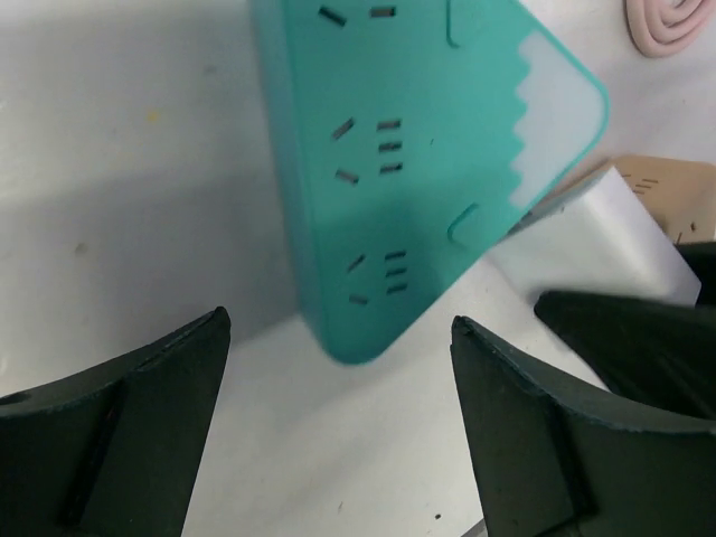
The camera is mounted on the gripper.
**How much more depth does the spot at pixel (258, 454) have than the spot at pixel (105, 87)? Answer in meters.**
0.070

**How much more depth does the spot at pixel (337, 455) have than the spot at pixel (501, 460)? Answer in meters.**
0.114

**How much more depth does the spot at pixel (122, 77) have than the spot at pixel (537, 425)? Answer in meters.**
0.038

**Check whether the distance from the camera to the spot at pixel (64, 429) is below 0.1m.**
yes

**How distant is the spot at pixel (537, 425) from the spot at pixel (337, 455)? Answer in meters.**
0.153

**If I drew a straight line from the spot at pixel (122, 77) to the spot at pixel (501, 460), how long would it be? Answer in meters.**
0.137

